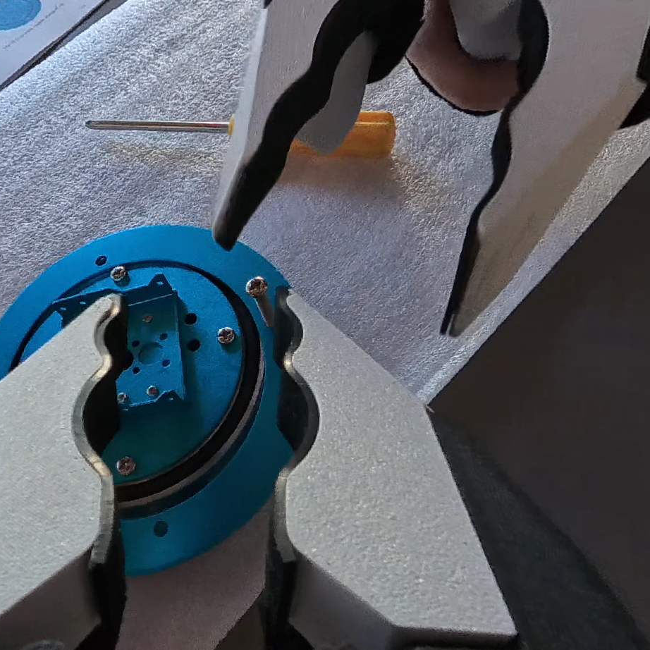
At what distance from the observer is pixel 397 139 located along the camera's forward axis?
0.260m

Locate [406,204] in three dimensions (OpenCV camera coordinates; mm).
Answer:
(28, -47, 241)

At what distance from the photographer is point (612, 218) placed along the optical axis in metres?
0.240

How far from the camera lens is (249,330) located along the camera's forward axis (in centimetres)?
18.0

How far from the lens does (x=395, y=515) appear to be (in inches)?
3.10

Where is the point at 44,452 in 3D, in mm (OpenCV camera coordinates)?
(-43, 19, 78)

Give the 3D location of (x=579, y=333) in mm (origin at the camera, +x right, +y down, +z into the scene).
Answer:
(80, 4, 214)

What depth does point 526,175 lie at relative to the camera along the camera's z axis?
140mm

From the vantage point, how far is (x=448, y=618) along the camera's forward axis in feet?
0.219

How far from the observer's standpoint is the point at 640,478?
189 millimetres

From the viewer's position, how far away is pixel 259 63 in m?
0.156

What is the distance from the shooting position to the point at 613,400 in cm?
20.2
